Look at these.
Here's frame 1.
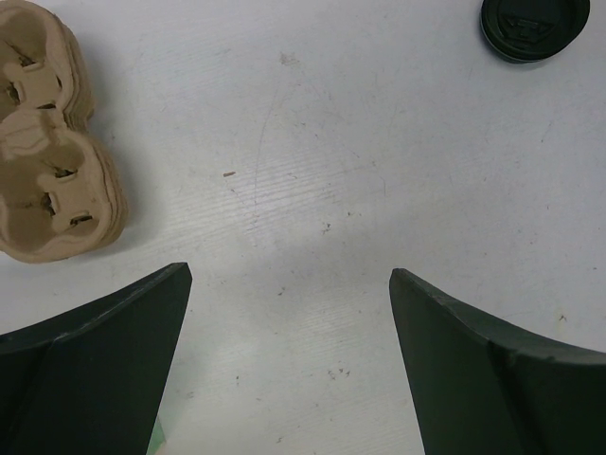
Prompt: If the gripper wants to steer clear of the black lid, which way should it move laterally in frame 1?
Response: Left

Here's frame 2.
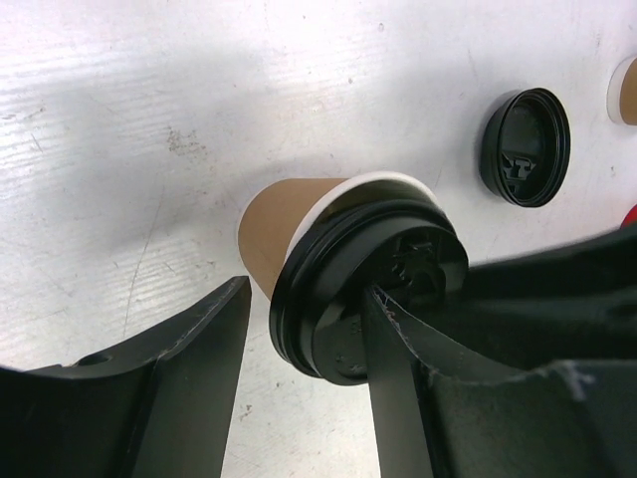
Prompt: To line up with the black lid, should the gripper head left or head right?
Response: Right

